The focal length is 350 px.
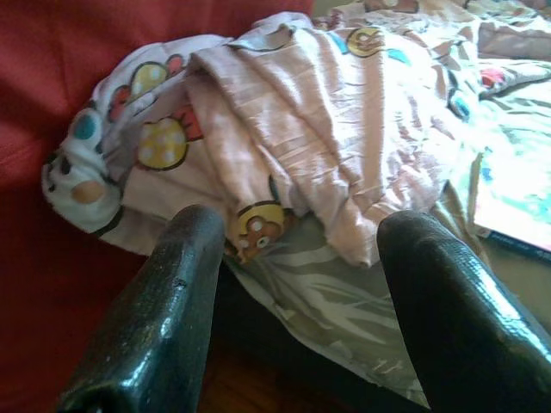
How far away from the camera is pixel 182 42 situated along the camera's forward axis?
1.548 feet

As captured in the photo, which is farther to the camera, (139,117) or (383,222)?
(139,117)

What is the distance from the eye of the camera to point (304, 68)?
1.286 feet

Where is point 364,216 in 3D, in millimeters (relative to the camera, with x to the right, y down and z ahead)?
(87, 10, 341)

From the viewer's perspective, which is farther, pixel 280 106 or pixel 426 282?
pixel 280 106

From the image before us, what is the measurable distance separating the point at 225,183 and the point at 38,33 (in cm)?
21.0

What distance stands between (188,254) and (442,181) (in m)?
0.357

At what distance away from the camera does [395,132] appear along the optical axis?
39.2 centimetres

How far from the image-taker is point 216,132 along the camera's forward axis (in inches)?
14.18

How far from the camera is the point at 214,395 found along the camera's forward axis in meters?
0.619

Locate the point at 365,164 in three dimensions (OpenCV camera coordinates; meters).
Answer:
(0.092, -0.043, 0.357)

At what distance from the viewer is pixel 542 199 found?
37.5cm

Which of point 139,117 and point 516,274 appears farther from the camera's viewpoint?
point 139,117

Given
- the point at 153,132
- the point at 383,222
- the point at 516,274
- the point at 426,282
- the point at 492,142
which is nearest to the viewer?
the point at 426,282

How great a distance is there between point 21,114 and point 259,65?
23.9 centimetres

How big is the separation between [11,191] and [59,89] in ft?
0.375

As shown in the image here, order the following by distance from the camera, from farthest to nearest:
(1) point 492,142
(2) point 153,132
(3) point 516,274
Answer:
(1) point 492,142, (2) point 153,132, (3) point 516,274

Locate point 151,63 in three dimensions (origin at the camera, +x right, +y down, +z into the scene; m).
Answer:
(-0.151, -0.173, 0.415)

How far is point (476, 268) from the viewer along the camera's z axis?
6.7cm

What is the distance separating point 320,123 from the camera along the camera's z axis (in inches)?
14.31

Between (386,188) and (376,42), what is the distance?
243 millimetres

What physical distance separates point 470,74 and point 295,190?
0.375 meters

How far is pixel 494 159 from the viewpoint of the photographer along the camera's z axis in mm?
420
